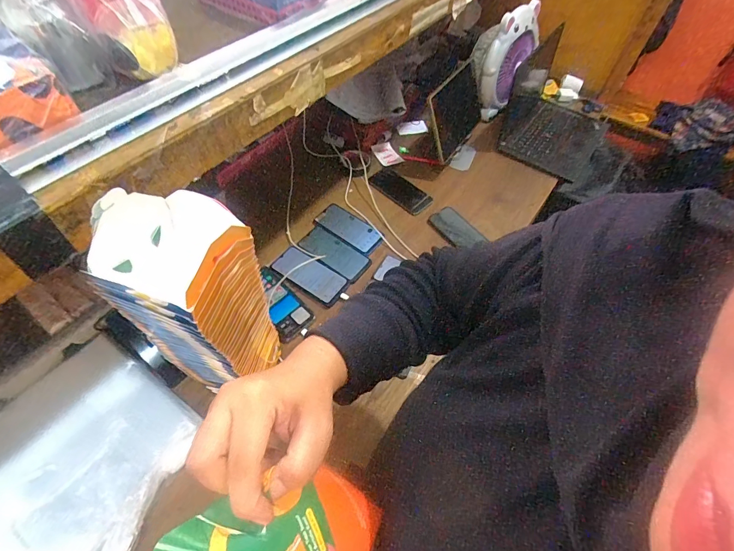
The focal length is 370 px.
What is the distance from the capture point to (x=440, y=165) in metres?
0.93

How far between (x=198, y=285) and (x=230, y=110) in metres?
0.24

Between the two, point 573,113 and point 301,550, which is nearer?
point 301,550

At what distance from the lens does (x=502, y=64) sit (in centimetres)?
96.8

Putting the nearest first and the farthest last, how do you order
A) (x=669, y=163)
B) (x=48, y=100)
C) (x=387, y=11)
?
(x=48, y=100), (x=387, y=11), (x=669, y=163)

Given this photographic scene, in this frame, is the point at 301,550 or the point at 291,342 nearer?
the point at 301,550

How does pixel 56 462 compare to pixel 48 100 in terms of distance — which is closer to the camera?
pixel 48 100

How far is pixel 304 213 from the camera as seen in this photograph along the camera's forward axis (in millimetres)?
848

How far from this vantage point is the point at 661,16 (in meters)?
1.06

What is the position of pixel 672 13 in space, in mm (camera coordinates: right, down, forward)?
(943, -806, 1139)

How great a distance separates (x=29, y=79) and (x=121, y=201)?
0.16m

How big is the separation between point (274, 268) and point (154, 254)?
15.47 inches

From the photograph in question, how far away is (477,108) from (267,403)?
1031mm

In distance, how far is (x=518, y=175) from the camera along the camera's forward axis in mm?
953

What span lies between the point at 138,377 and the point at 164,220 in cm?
38.0

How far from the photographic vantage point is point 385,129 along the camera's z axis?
98.5 centimetres

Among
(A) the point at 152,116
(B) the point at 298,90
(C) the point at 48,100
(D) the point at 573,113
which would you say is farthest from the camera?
(D) the point at 573,113

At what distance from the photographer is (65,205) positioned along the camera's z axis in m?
0.35

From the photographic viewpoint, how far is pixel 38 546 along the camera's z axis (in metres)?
0.50

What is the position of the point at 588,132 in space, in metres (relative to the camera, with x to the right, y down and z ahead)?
(0.625, -0.403, 1.041)

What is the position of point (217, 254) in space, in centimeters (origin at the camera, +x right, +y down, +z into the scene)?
(-13.1, -1.8, 32.5)

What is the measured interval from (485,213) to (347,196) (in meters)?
0.34

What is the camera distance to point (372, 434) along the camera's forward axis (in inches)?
24.23
